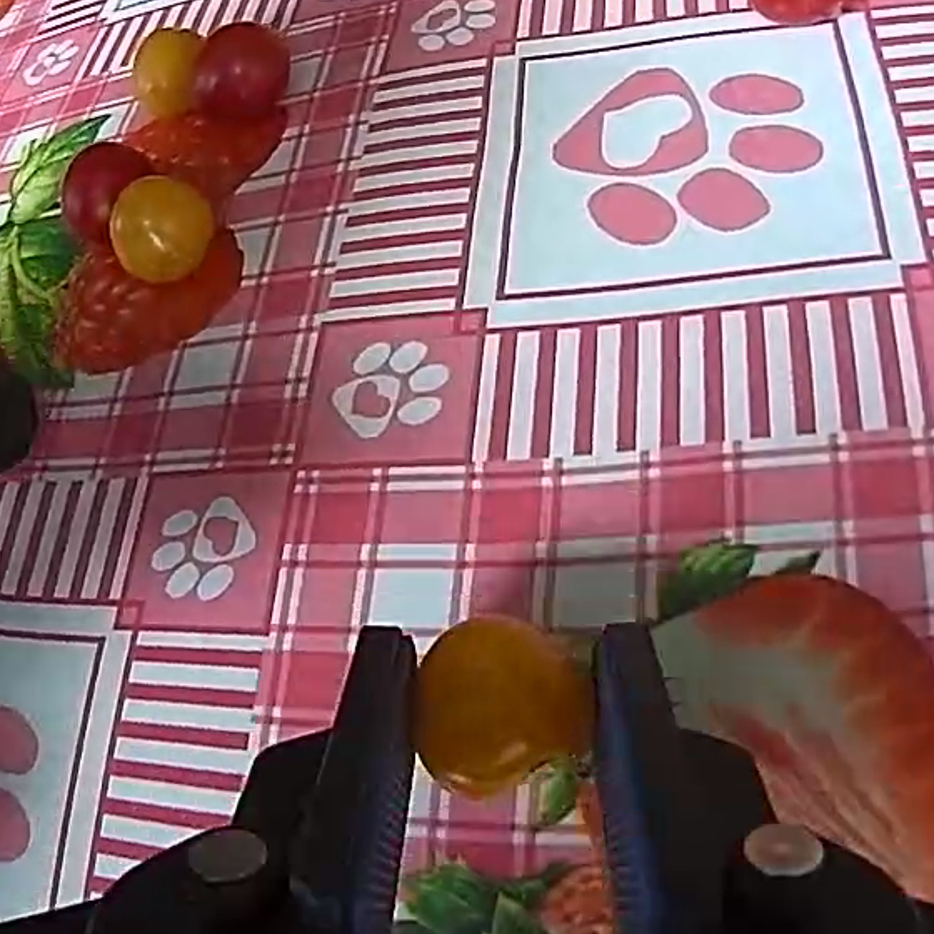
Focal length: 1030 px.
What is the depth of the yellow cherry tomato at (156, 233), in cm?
20.2
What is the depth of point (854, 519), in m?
0.13
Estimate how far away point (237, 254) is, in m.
0.20
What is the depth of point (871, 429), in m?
0.14
